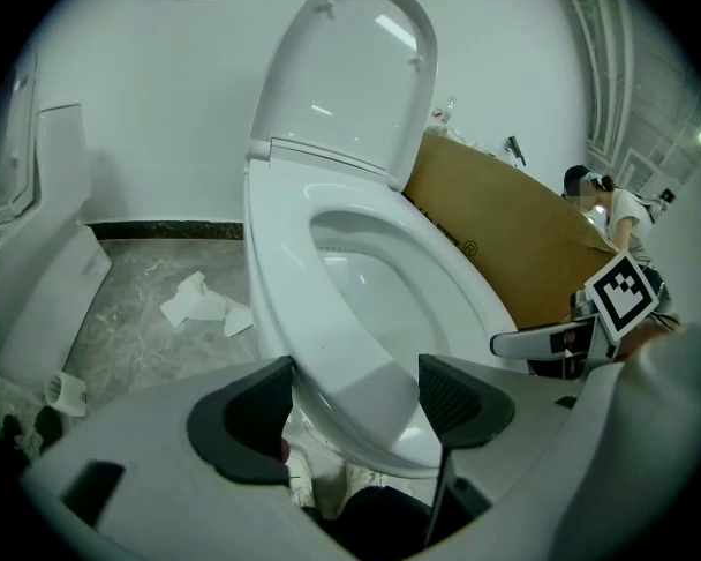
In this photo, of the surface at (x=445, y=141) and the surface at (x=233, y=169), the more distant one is the surface at (x=233, y=169).
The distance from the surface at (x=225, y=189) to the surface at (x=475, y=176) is 0.820 m.
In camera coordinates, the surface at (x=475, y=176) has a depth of 0.289 m.
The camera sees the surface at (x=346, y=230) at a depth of 0.359 m.
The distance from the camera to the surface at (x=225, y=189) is 0.554 m.
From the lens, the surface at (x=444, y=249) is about 0.307 m away.
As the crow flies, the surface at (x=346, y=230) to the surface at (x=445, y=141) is 0.353 m.
